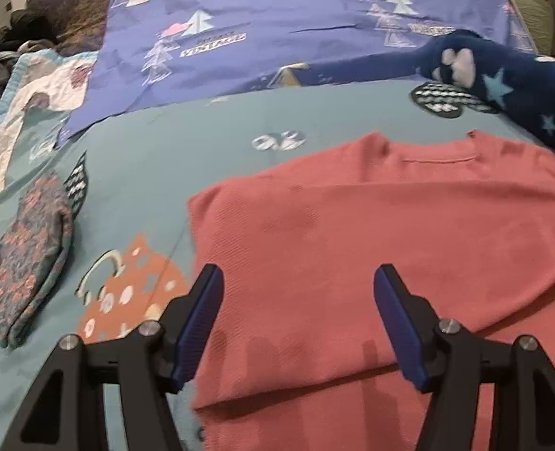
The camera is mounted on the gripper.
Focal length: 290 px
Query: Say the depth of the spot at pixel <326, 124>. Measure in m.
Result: 0.278
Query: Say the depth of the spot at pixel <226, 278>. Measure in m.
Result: 0.165
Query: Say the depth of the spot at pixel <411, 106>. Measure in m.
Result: 0.297
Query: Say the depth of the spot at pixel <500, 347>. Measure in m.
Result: 0.064
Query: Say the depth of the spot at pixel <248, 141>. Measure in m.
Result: 0.275
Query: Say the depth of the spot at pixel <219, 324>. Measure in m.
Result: 0.150
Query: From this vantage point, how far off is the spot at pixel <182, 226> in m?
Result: 0.224
